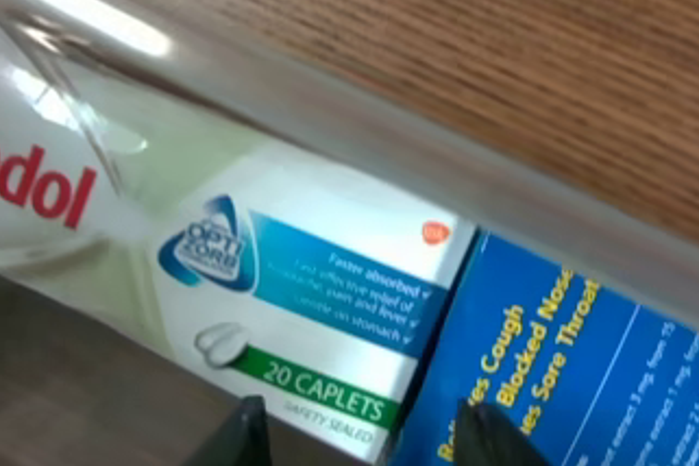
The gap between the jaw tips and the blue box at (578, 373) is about 47 millimetres.
